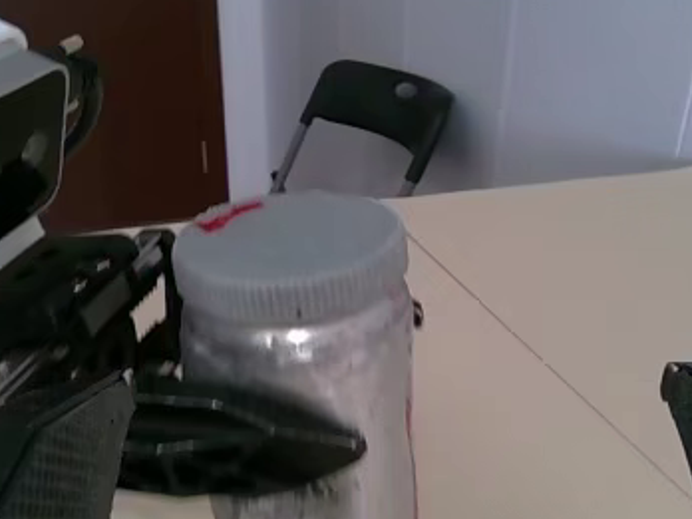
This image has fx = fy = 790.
### With the spot at pixel (x=384, y=273) as zero, what's the depth of the spot at pixel (x=144, y=291) (millimeters)?
45 mm

### How far does the spot at pixel (x=384, y=273) sit from the spot at pixel (x=329, y=514) (millimeters)?
62 mm

### What's the depth of the spot at pixel (x=689, y=404) in this frame (millimeters)?
96 mm

